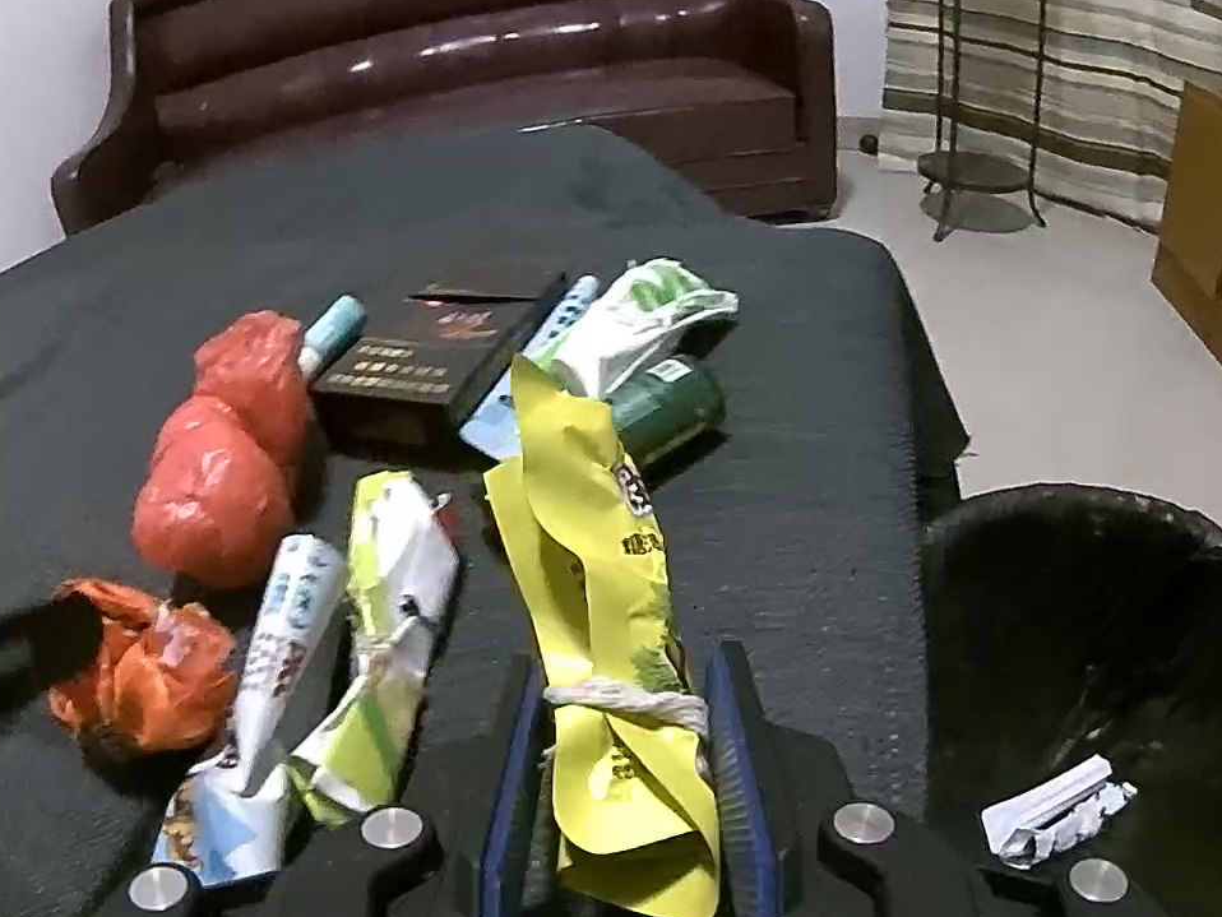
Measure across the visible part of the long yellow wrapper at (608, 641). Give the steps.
Physical span ≈ 2.1 cm
Opposite edges: (539, 655), (675, 629)
Span in the image = √((675 − 539)² + (655 − 629)²) = 138 px
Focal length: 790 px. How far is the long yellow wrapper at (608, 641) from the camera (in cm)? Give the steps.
Distance from the camera = focal length × physical span ÷ span in the image = 790 × 2.1 ÷ 138 = 12.0 cm
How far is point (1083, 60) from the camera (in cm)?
144.4
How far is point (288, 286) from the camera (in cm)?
34.6
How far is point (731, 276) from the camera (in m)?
0.299
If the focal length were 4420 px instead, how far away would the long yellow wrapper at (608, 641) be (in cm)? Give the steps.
Distance from the camera = focal length × physical span ÷ span in the image = 4420 × 2.1 ÷ 138 = 67.3 cm
